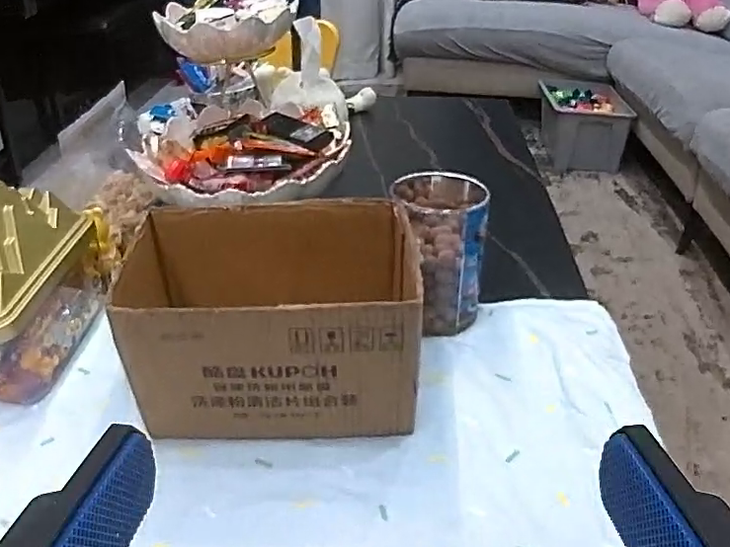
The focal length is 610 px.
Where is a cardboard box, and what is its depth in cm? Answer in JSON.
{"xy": [261, 322], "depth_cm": 41.9}
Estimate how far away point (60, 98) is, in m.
2.119
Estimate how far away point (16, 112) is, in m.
1.808
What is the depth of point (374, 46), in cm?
266.4
